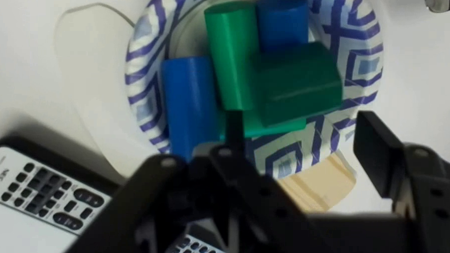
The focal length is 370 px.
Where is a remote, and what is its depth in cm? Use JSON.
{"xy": [24, 177], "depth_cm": 23.5}
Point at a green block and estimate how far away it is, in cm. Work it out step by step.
Pixel: (296, 83)
Edges: (254, 92), (338, 73)
Size in pixels = sqrt((338 - 254)**2 + (92 - 73)**2) = 86 px
Actual size ~ 4.4 cm
Distance from the camera = focal length * actual size / size in pixels = 370 * 4.4 / 86 = 18.9 cm
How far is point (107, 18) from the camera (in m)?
0.213
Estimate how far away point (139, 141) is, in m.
0.256
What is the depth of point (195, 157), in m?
0.131
